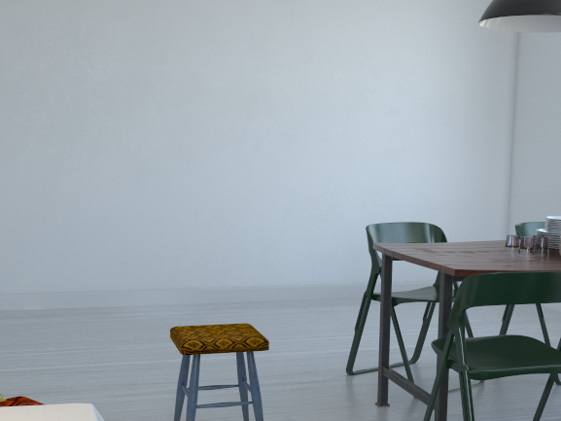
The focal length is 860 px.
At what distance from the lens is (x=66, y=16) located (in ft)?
24.9

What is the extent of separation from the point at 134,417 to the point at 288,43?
14.5ft

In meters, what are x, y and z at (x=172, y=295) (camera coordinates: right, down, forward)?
(-0.98, 0.78, 7.96)

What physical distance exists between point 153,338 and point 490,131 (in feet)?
13.6

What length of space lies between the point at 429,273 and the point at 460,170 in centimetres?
109

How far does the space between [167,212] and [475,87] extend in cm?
329

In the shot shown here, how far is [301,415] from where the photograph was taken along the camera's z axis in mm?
4681

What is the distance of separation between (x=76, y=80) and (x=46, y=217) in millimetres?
1196

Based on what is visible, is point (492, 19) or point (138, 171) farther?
point (138, 171)

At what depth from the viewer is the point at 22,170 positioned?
24.9ft

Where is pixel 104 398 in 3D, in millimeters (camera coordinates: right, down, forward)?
(-1011, 1083, 5016)

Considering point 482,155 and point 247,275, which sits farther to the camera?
point 482,155

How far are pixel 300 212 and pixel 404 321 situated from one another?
159 cm

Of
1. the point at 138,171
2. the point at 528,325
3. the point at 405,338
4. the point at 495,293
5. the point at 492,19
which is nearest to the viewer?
the point at 495,293

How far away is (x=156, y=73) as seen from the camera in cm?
781

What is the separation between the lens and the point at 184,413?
4.72 metres

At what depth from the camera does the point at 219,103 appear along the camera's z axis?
7.96 metres

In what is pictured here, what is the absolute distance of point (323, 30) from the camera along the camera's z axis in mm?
8159

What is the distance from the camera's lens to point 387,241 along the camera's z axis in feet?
18.1

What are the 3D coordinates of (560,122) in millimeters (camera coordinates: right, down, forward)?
(2600, -828, 7901)

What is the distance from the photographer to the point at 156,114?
7834 millimetres

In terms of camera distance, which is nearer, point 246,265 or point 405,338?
point 405,338

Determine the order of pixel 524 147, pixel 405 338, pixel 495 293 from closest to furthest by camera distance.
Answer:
pixel 495 293
pixel 405 338
pixel 524 147
